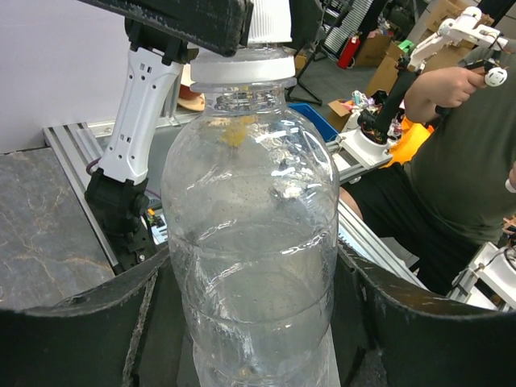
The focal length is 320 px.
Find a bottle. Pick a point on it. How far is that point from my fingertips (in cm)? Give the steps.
Where the fingertips would meet: at (259, 234), depth: about 14.9 cm
Bottle: at (250, 183), depth: about 8.7 cm
Ahead = object depth - fingertip depth = 8.7 - 14.9 = -6.2 cm
Right of the fingertips: about -0.2 cm
Down from the fingertips: about -2.2 cm
Straight-line distance = sqrt(ahead^2 + right^2 + down^2) = sqrt((-6.2)^2 + (-0.2)^2 + (-2.2)^2) = 6.6 cm
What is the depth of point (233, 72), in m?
0.09
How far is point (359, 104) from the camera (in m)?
2.56
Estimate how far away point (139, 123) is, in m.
0.45
